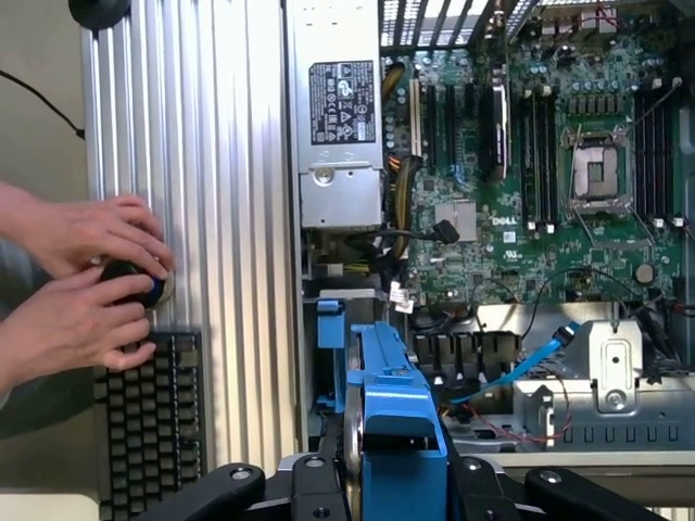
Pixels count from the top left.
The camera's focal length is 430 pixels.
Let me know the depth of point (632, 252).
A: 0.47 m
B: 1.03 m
A
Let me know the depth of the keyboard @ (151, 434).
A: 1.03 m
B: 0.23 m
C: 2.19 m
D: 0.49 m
D
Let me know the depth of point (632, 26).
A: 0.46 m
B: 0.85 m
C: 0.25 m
A
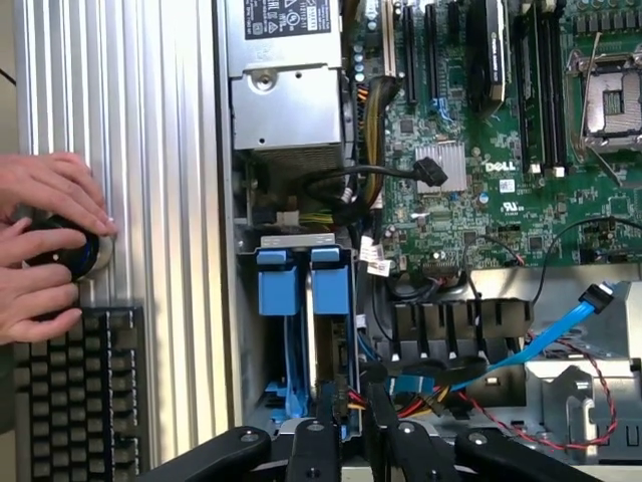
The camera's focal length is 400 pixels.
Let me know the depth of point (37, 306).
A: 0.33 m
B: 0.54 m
A
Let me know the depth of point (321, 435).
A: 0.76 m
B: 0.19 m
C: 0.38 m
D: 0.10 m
D
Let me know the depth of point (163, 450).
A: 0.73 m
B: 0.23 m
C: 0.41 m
C
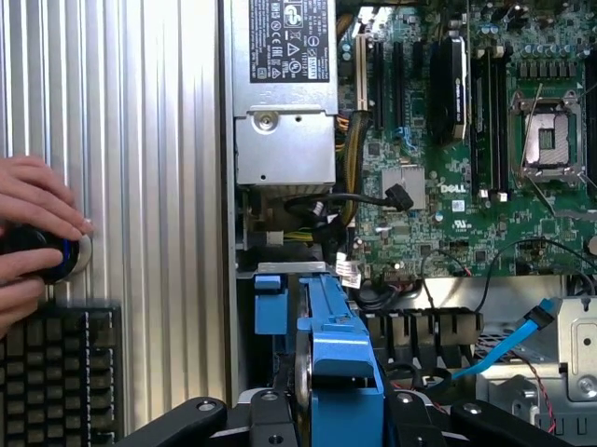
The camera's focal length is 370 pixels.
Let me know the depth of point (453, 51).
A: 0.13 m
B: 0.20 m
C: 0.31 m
C
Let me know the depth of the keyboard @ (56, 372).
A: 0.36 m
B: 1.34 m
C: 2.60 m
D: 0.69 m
A
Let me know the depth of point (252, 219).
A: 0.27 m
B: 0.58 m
A
